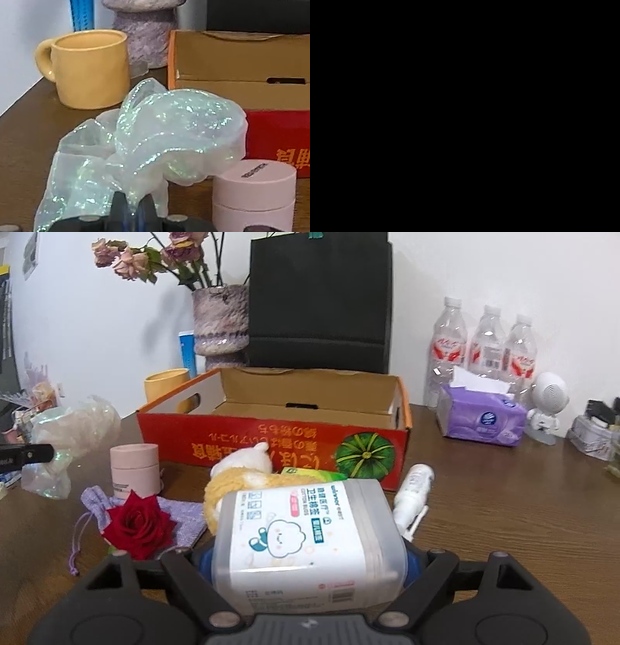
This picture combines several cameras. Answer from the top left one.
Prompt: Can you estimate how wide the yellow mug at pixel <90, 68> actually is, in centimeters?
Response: 9.4 centimeters.

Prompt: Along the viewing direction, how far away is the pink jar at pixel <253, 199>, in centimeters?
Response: 21.3 centimeters.

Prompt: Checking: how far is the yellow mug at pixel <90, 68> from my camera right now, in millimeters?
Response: 438 millimeters.

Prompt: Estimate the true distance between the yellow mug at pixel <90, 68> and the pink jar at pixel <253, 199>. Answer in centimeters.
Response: 27.6 centimeters.

